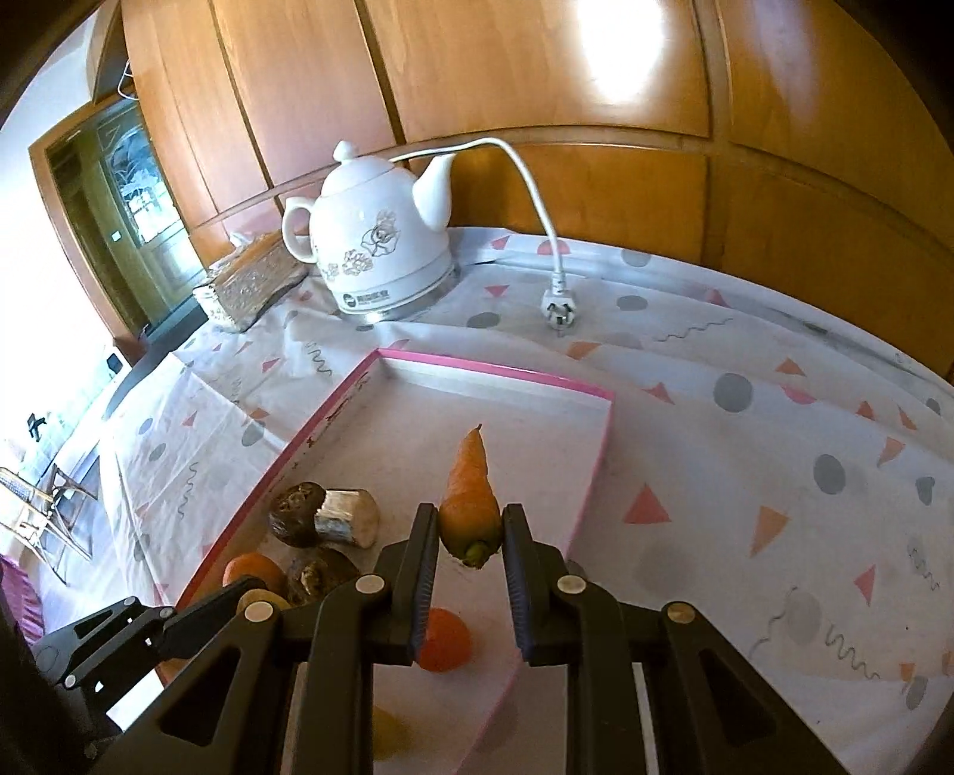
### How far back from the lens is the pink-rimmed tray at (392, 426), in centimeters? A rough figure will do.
about 26cm

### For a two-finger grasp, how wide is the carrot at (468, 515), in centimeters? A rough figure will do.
about 2cm

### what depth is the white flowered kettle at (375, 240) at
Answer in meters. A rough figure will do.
about 0.31m

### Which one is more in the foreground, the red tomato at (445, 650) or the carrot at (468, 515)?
the carrot

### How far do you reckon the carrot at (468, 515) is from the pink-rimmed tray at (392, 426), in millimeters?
about 161mm

